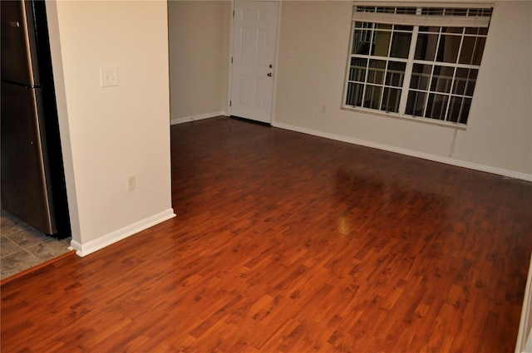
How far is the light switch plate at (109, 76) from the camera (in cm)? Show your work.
Edges: (109, 67), (109, 86)
Actual size ≈ 13.2 cm
Size in the image = 86 - 67 = 19 px
Focal length ≈ 400 px
Depth = focal length × actual size / size in the image = 400 × 13.2 / 19 = 277.9 cm
